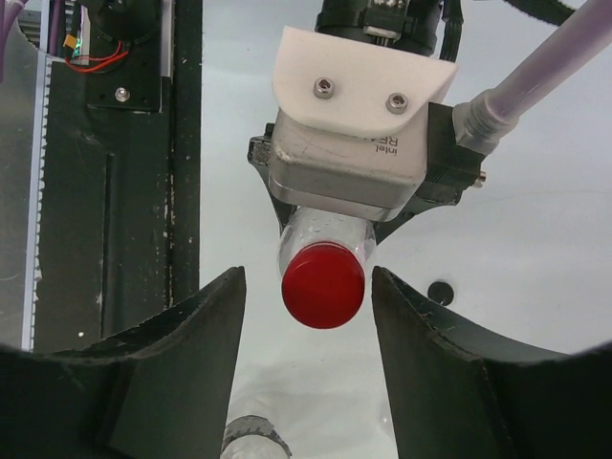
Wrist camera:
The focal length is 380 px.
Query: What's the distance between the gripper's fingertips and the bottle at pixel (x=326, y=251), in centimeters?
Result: ~1.7 centimeters
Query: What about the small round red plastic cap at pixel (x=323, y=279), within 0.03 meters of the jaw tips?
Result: Yep
